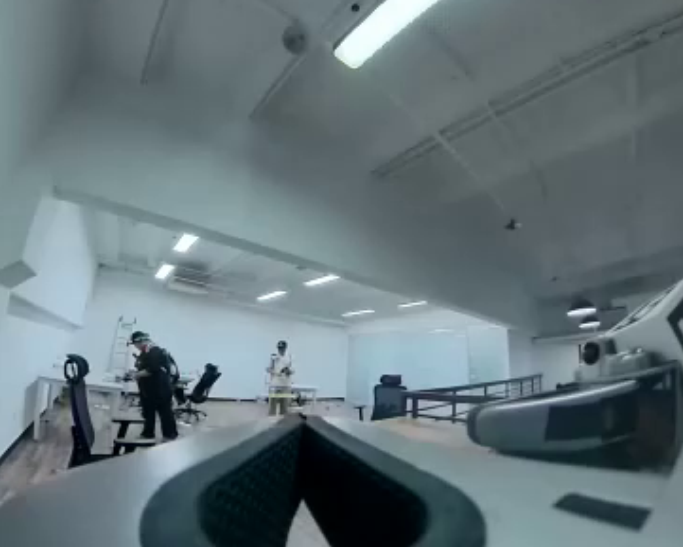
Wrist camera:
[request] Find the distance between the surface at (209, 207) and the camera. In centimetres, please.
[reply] Roughly 199.4cm.
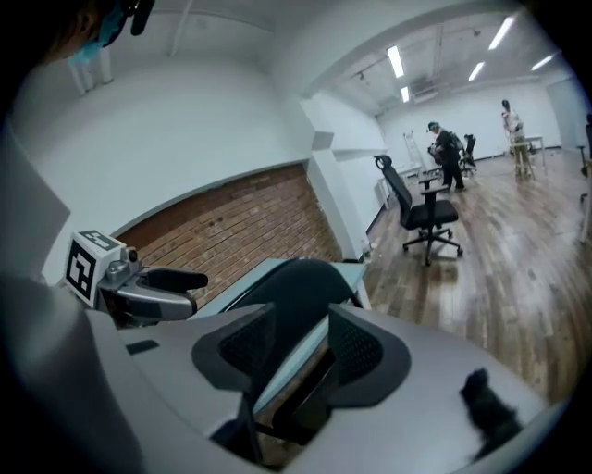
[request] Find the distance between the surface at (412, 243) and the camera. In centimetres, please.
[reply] Roughly 141.5cm.
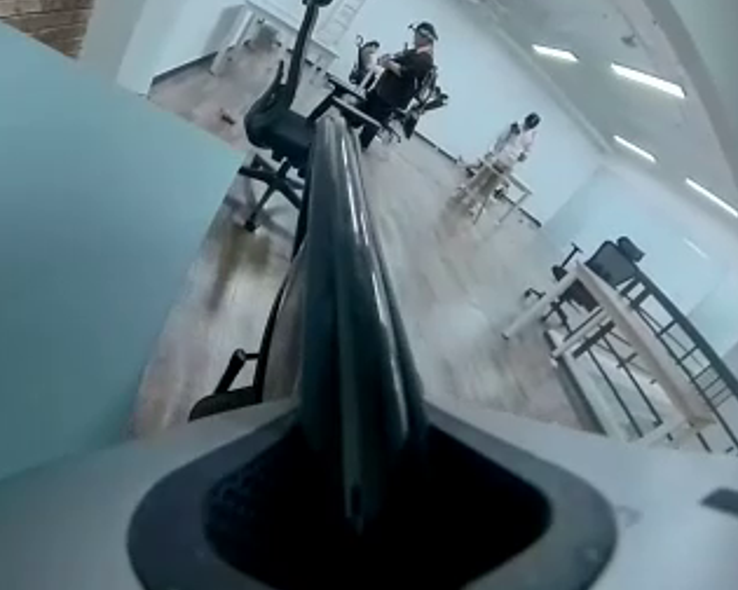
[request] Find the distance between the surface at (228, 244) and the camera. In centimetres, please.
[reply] Roughly 149.9cm.
